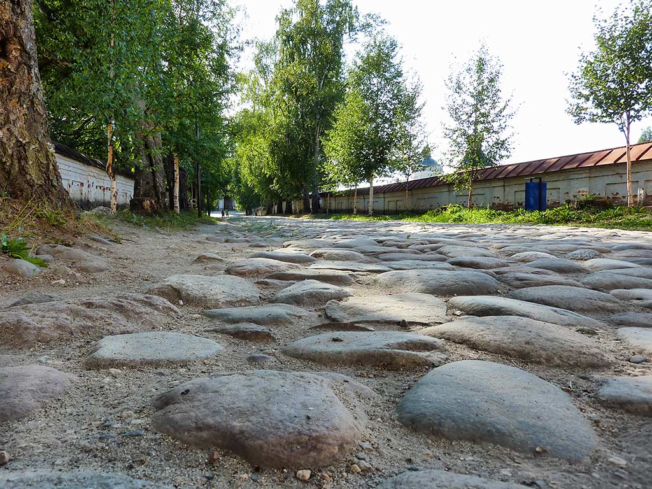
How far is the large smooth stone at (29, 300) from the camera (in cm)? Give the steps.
Edges: (6, 306), (59, 299)
True size ≈ 26.8 cm
Apparent size = sqrt((59 - 6)^2 + (306 - 299)^2) = 53 px
Focal length ≈ 420 px
Depth = focal length * true size / apparent size = 420 * 26.8 / 53 = 212.4 cm
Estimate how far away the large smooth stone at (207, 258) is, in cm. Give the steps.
Edges: (193, 260), (224, 259)
True size ≈ 29.4 cm
Apparent size = sqrt((224 - 193)^2 + (260 - 259)^2) = 31 px
Depth = focal length * true size / apparent size = 420 * 29.4 / 31 = 398.3 cm
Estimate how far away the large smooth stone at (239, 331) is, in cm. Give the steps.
Edges: (211, 330), (274, 335)
True size ≈ 28.0 cm
Apparent size = sqrt((274 - 211)^2 + (335 - 330)^2) = 63 px
Depth = focal length * true size / apparent size = 420 * 28.0 / 63 = 186.7 cm
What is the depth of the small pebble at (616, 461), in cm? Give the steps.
Edges: (608, 457), (626, 465)
True size ≈ 4.2 cm
Apparent size = sqrt((626 - 608)^2 + (465 - 457)^2) = 20 px
Depth = focal length * true size / apparent size = 420 * 4.2 / 20 = 88.2 cm
